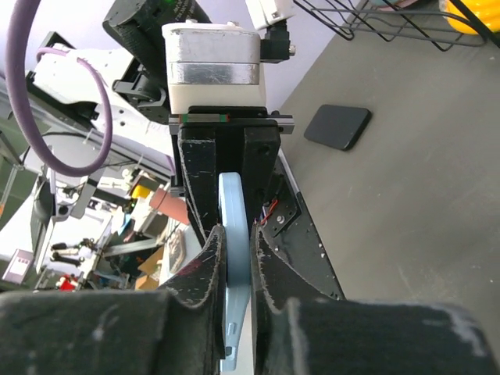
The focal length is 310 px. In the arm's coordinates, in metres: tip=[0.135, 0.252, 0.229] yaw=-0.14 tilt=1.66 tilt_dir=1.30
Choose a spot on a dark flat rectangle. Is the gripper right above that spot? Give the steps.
Dark flat rectangle: at (337, 126)
Where the gripper would land: (469, 342)
Error right in the image ≈ -0.019 m
Error up in the image ≈ 0.341 m
Image right, in the arm's axes = (cos(yaw), sin(yaw)) = (cos(-0.14), sin(-0.14)) = (0.990, -0.140)
Image up, in the arm's axes = (-sin(yaw), cos(yaw)) = (0.140, 0.990)
Move = error right · image right + error up · image up = -0.019 · (0.990, -0.140) + 0.341 · (0.140, 0.990) = (0.029, 0.340) m
New position = tip + move = (0.135, 0.252) + (0.029, 0.340) = (0.164, 0.592) m
Length of the move = √(0.029² + 0.340²) = 0.341 m
Lined up (within 0.02 m)? 0.341 ≥ 0.02, so no
